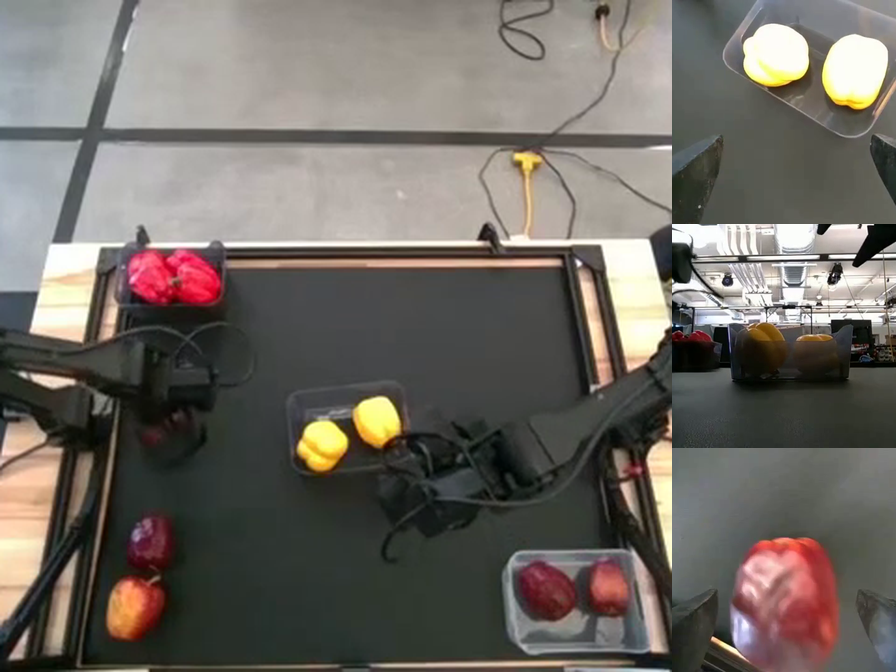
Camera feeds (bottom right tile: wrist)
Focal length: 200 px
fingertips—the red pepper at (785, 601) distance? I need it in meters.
~0.005 m.
